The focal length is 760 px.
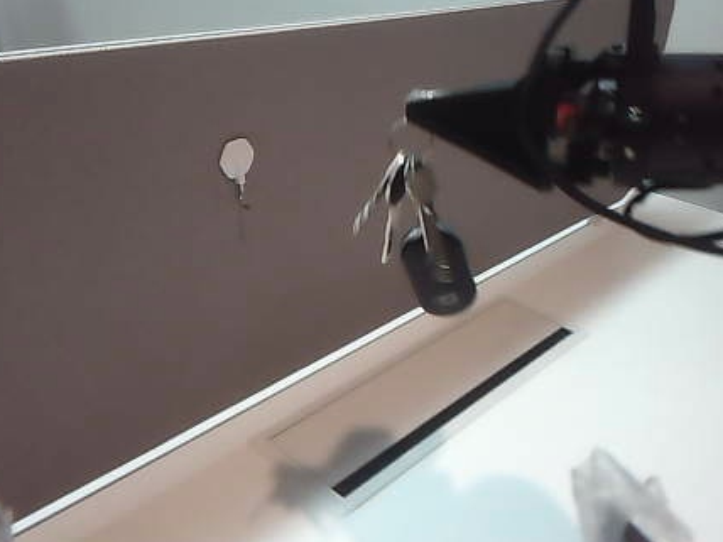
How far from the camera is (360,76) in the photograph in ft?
2.092

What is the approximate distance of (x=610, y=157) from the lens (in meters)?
0.322

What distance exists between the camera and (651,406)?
2.470 ft

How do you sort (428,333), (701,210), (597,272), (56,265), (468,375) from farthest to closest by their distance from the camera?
(701,210) → (597,272) → (428,333) → (468,375) → (56,265)

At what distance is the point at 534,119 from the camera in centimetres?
34.2

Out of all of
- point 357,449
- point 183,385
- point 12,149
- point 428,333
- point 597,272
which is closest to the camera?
point 12,149

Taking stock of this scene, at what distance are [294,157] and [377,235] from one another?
6.02 inches

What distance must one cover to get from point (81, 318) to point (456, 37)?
42.2cm

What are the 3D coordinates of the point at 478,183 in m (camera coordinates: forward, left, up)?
(0.845, -0.131, 0.098)

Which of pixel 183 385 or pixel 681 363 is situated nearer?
pixel 183 385

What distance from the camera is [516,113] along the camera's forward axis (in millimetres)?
346

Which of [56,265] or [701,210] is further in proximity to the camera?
[701,210]

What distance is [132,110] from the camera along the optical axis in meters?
0.495

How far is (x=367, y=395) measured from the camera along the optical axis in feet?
2.424

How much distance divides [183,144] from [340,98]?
155mm

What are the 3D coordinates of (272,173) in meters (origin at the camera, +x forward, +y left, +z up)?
(0.607, 0.071, 0.078)

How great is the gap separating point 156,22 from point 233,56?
1913 millimetres

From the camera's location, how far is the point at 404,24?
0.654m

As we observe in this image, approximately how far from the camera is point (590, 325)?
0.883 metres

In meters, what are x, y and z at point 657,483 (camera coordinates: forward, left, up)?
(0.657, -0.250, -0.179)

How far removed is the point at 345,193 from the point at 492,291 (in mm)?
328

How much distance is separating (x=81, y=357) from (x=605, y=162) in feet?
1.258

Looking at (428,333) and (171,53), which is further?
(428,333)
